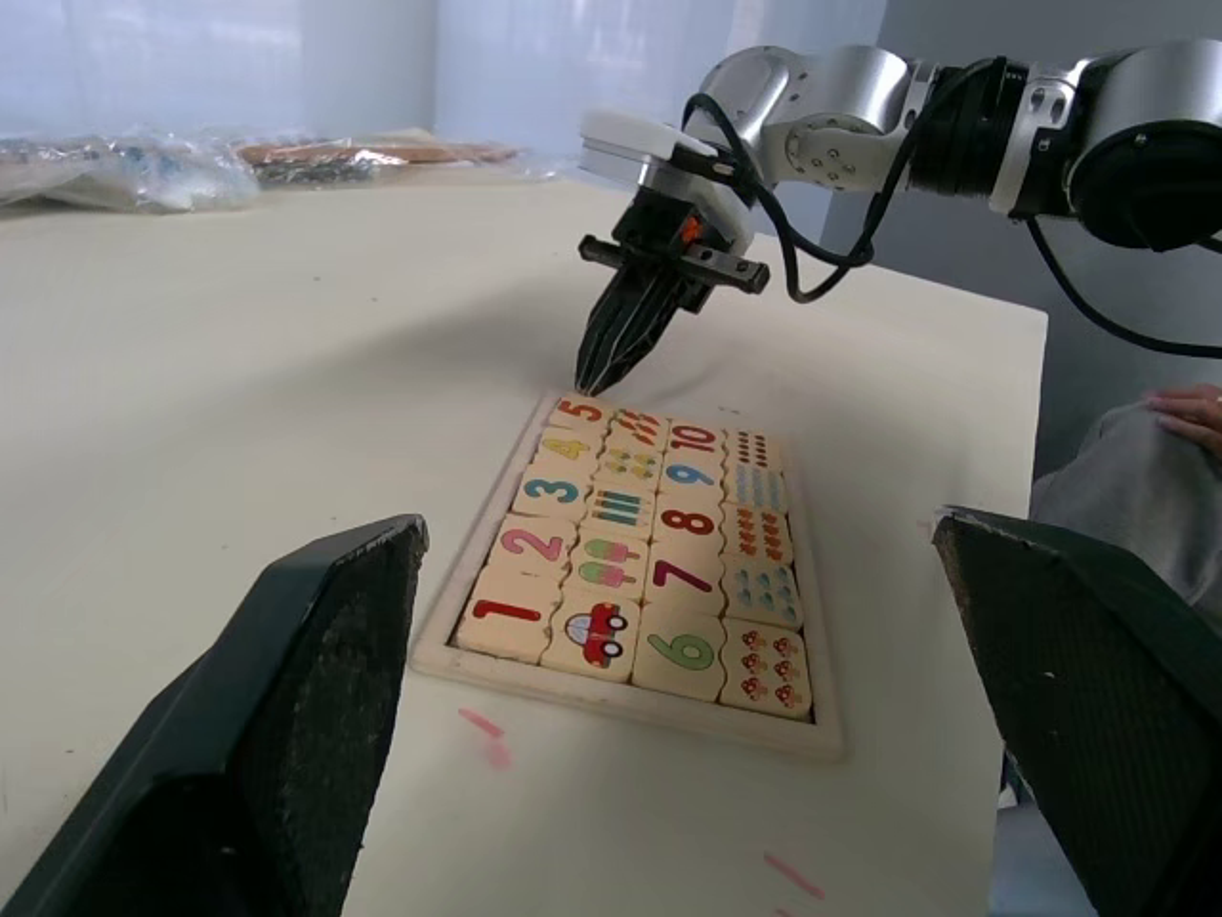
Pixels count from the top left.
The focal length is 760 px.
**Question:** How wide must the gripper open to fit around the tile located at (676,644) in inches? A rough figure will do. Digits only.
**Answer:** 1

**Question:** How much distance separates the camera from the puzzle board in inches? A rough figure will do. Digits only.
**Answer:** 10

